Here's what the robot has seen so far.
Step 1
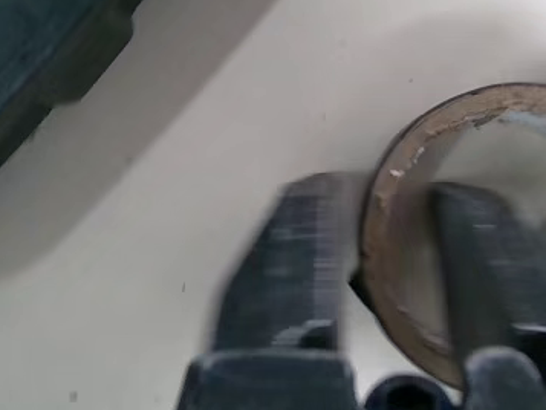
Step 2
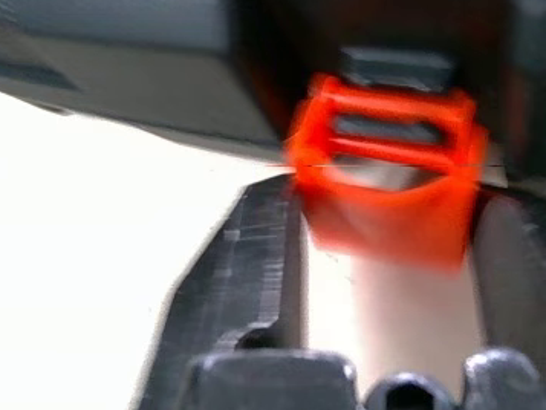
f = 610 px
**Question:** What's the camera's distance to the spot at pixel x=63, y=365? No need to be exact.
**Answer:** 13 cm

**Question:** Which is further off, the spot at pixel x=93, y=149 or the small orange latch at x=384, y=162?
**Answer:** the spot at pixel x=93, y=149

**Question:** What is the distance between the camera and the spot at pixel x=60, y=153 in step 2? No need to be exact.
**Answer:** 15 cm

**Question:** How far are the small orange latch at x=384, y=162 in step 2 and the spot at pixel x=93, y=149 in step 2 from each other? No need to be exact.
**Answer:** 9 cm

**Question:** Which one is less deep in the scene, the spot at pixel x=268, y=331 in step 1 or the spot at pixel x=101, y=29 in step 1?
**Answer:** the spot at pixel x=268, y=331 in step 1

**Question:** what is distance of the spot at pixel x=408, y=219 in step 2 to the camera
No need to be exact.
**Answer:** 9 cm

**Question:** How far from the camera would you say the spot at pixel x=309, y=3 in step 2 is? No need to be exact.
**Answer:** 7 cm

